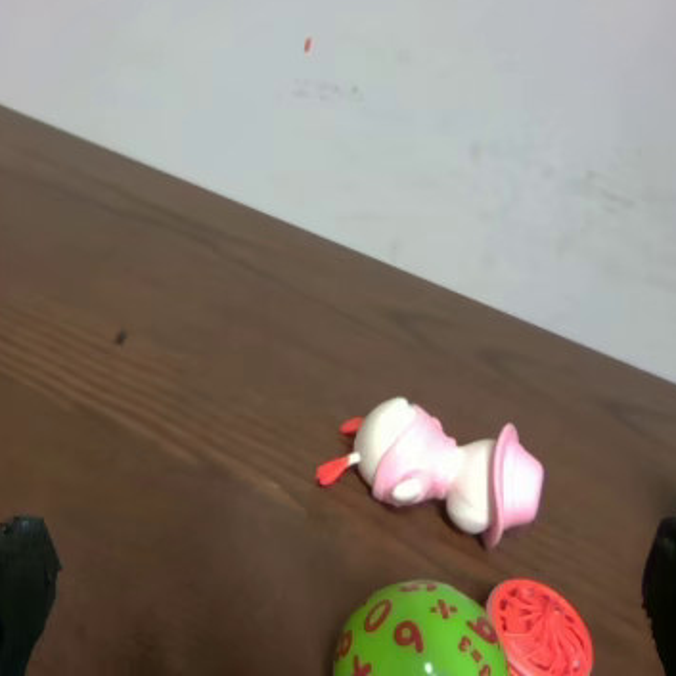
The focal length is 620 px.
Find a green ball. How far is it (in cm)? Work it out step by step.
Pixel: (418, 630)
Edge pixels: (345, 628), (491, 628)
Apparent size = 491 − 345 = 146 px
Actual size ≈ 5.3 cm
Distance from the camera = focal length × actual size / apparent size = 620 × 5.3 / 146 = 22.5 cm
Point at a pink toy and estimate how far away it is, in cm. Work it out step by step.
Pixel: (418, 468)
Edge pixels: (342, 427), (539, 501)
Apparent size = √((539 − 342)² + (501 − 427)²) = 210 px
Actual size ≈ 12.3 cm
Distance from the camera = focal length × actual size / apparent size = 620 × 12.3 / 210 = 36.3 cm
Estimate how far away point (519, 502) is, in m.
0.327
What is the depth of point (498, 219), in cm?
58.2
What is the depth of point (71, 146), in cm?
62.8
